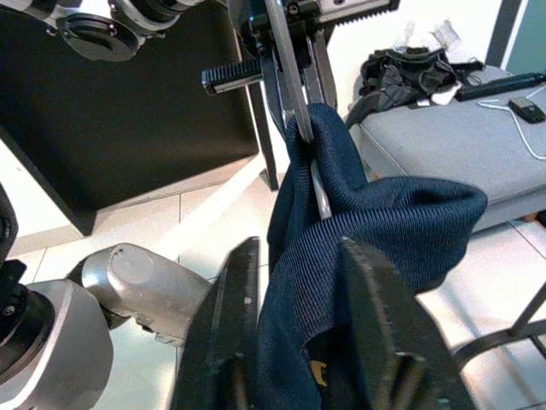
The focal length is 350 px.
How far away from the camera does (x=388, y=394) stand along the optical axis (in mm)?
67

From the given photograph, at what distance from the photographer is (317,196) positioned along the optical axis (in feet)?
0.386

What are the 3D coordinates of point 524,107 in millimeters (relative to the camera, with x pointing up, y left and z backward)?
(241, -659, -894)

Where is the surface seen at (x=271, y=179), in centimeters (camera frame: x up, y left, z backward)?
(7.7, 0.7, -134.6)

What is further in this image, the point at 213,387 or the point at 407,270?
the point at 407,270

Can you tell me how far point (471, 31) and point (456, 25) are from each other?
0.057 m

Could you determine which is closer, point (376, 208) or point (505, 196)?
point (376, 208)

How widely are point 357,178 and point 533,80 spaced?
114.5 cm

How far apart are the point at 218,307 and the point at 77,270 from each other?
1.253 feet

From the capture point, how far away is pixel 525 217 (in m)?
1.035

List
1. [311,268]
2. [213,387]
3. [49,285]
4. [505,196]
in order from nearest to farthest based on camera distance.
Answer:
1. [213,387]
2. [311,268]
3. [49,285]
4. [505,196]

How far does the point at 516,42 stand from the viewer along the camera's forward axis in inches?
42.97

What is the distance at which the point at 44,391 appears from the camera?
10.51 inches

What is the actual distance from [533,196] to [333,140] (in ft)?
3.218

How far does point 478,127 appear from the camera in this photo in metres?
0.898

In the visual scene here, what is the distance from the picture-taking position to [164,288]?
395 millimetres

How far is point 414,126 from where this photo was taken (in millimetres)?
940

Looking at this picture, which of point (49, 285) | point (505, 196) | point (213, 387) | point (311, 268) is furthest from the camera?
point (505, 196)

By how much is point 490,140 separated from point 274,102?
907 mm

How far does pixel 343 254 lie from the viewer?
0.344 ft

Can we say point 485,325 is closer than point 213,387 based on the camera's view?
No

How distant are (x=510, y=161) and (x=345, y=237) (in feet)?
2.957

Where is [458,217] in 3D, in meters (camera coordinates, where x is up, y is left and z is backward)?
(-0.006, -0.059, -0.109)
